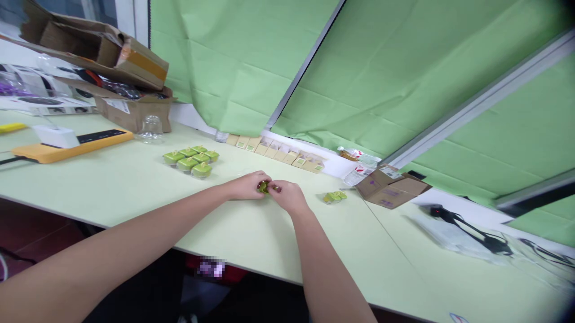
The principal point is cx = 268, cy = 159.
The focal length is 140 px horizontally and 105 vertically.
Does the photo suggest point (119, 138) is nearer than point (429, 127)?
Yes

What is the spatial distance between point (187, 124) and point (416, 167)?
1.294m

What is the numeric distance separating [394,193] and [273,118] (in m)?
0.706

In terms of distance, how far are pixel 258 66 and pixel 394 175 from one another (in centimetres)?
81.9

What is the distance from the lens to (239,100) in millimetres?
595

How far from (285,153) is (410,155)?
675 mm

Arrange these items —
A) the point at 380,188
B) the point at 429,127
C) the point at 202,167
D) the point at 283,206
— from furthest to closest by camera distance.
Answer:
the point at 429,127
the point at 380,188
the point at 202,167
the point at 283,206

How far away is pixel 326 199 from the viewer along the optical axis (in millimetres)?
521

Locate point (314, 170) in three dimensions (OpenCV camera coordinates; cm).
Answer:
(24.1, 7.3, 74.1)

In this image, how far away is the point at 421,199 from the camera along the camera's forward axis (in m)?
0.821

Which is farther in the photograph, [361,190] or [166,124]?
[361,190]

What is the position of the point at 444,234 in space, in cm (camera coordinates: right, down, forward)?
(71.3, 40.1, 57.6)

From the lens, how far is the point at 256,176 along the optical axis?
368mm

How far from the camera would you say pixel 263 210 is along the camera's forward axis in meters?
0.377

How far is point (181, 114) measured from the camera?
70.6 cm

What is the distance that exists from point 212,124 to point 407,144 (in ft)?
3.278

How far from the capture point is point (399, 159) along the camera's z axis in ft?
2.549

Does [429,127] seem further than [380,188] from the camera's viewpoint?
Yes

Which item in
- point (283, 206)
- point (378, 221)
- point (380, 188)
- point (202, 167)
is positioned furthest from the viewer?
point (380, 188)

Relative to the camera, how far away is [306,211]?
0.324 meters

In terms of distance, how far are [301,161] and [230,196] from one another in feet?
1.557

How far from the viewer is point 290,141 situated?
73.0cm

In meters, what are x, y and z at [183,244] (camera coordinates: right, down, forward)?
(-0.151, 0.199, 0.251)
